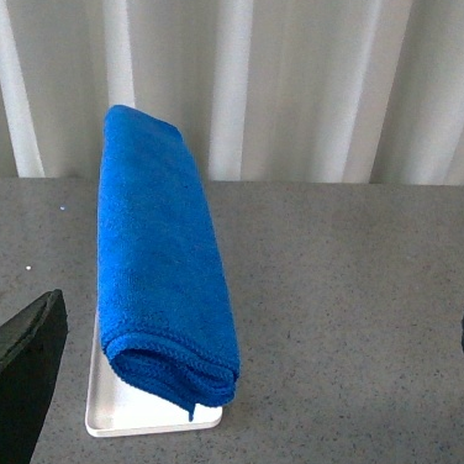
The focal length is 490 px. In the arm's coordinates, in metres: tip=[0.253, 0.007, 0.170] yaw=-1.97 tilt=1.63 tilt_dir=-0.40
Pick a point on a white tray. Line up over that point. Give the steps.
White tray: at (140, 414)
Spot straight below the gripper: below the picture
Error right in the picture ~ -0.058 m
Error up in the picture ~ 0.191 m
Picture right, in the arm's axes = (cos(yaw), sin(yaw)) = (cos(-1.97), sin(-1.97)) = (-0.389, -0.921)
Picture up, in the arm's axes = (-sin(yaw), cos(yaw)) = (0.921, -0.389)
Move = error right * picture right + error up * picture up = -0.058 * (-0.389, -0.921) + 0.191 * (0.921, -0.389) = (0.198, -0.021) m
Goal = tip + move = (0.253, 0.007) + (0.198, -0.021) = (0.451, -0.014) m
Distance to move = sqrt(0.198**2 + (-0.021)**2) = 0.199 m
Lined up before the move (within 0.02 m)? 0.199 >= 0.02, so no
